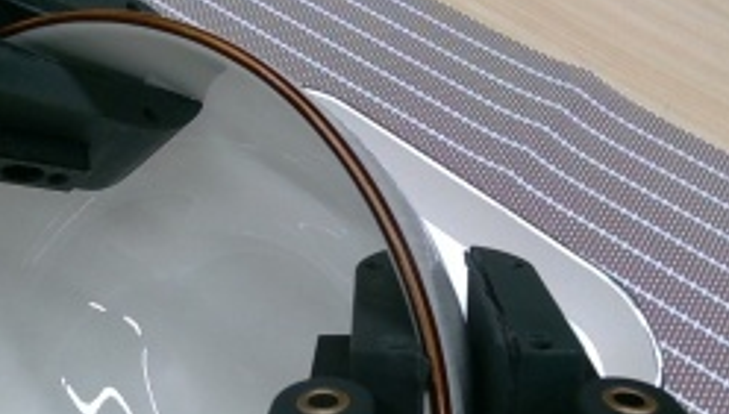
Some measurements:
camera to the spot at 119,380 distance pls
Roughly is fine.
13 centimetres
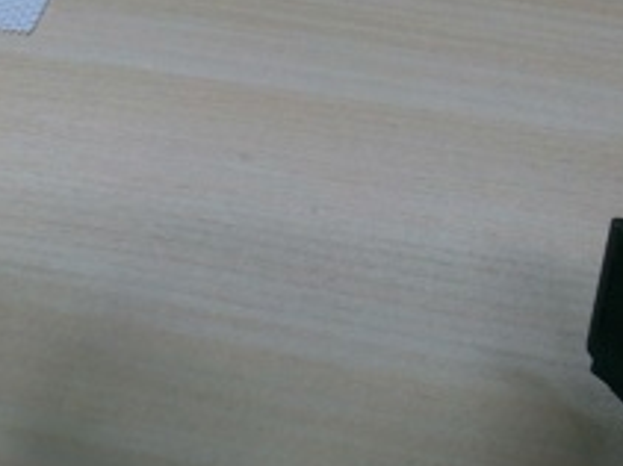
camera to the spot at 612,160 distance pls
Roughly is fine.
13 centimetres
